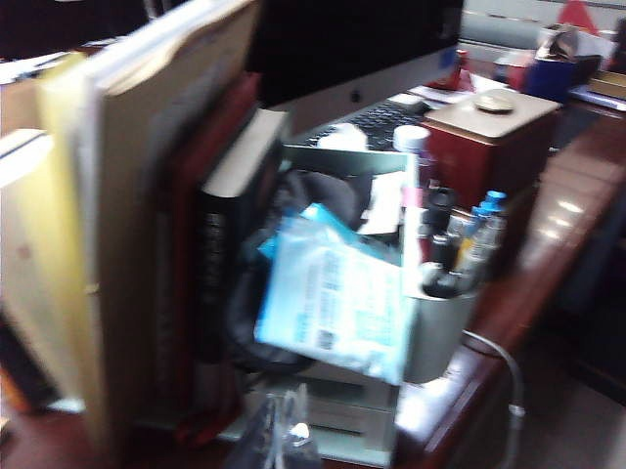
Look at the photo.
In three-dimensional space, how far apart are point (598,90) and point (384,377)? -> approx. 42.1 inches
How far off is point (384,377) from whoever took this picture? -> approx. 11.1 inches
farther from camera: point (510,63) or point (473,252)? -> point (510,63)
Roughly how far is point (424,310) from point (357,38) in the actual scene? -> approx. 25.2 inches
